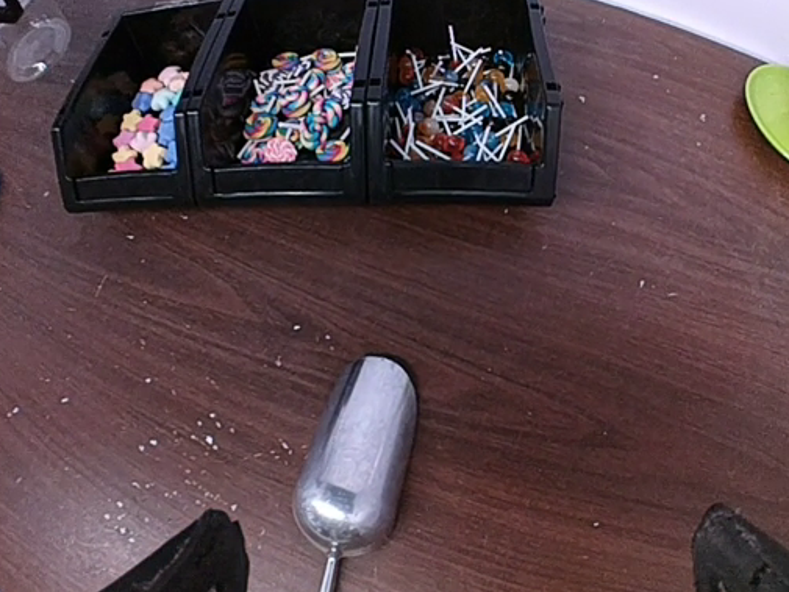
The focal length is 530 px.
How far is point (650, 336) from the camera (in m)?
0.329
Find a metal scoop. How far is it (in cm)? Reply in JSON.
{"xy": [349, 486], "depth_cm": 25.1}
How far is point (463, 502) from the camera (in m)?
0.279
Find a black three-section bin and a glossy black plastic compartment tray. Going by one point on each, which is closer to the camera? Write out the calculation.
Black three-section bin: at (380, 21), depth ≈ 34.7 cm
Glossy black plastic compartment tray: at (502, 16), depth ≈ 39.5 cm
Depths: 34.7 < 39.5
Closer: black three-section bin
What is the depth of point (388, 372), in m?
0.299
